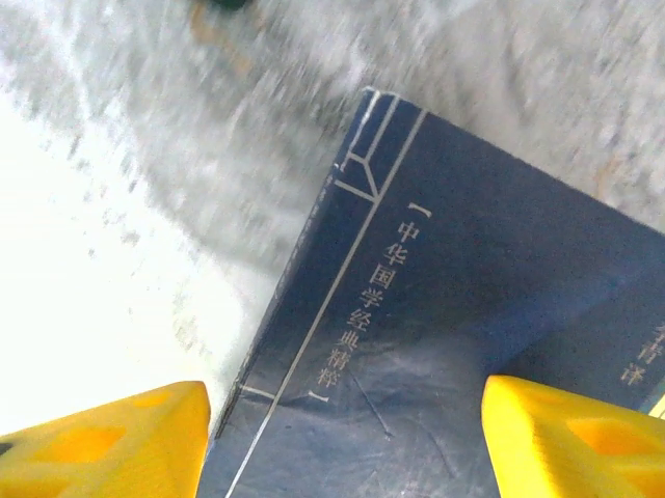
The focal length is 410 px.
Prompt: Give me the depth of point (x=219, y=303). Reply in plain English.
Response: About 3.8 in.

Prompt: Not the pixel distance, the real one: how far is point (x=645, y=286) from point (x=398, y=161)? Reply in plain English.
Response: Roughly 2.4 in.

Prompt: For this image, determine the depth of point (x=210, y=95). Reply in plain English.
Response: I'd estimate 3.3 in.

